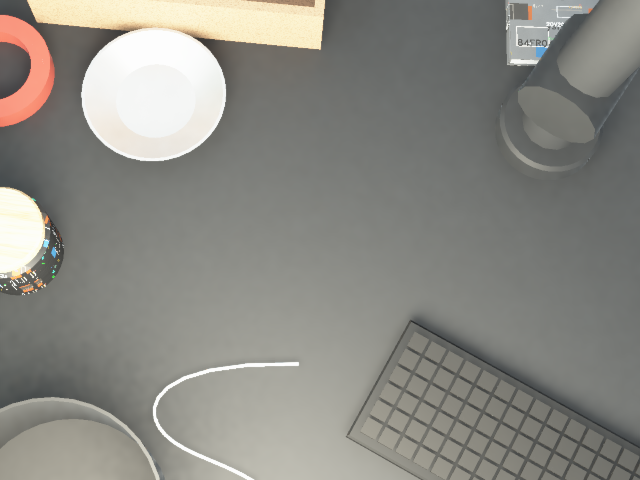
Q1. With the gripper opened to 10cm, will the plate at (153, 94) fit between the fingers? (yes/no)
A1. No

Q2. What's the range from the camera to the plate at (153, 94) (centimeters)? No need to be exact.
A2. 118

